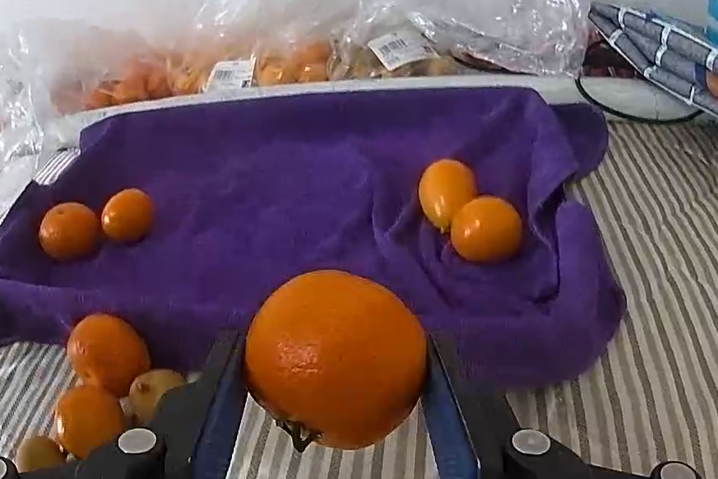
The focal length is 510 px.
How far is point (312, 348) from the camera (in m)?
0.102
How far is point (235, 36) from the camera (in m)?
0.480
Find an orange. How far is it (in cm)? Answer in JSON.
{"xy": [335, 348], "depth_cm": 10.1}
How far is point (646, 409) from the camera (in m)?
0.165
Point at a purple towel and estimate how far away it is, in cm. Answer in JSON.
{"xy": [271, 188], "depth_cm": 32.4}
